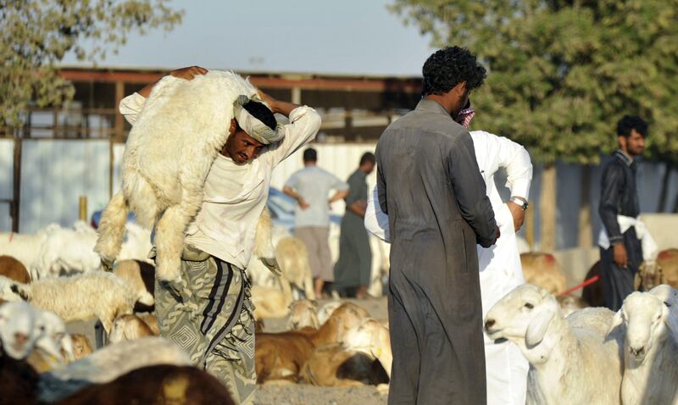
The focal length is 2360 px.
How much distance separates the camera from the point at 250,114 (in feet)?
35.6

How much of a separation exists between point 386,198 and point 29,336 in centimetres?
407

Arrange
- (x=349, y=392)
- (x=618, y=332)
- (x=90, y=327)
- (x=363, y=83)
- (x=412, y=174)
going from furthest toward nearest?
1. (x=363, y=83)
2. (x=90, y=327)
3. (x=349, y=392)
4. (x=618, y=332)
5. (x=412, y=174)

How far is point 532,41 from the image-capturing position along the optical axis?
172 feet

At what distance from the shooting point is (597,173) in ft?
192

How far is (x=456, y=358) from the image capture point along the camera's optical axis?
10.2 metres

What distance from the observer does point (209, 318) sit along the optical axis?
37.0 feet

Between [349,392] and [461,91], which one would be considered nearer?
[461,91]

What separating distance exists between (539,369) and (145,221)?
214cm

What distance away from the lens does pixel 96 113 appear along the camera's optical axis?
45139 mm

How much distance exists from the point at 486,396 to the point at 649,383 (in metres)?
1.83

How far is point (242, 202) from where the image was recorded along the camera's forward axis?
448 inches

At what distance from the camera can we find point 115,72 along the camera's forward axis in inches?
2107

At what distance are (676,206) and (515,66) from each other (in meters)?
12.4

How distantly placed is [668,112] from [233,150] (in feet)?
140

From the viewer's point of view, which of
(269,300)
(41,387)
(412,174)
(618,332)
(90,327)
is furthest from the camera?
(269,300)

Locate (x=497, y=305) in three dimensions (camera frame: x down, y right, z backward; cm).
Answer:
(49, 76, -1133)

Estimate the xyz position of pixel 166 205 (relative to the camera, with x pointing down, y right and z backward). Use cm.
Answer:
(1, -79, -1076)

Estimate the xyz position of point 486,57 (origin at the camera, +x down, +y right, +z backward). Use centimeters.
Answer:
(-329, 335, -5338)

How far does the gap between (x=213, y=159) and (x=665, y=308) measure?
2601mm

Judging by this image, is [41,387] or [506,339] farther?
[506,339]

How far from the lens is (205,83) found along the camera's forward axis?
11.0m

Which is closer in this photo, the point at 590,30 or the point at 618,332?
the point at 618,332
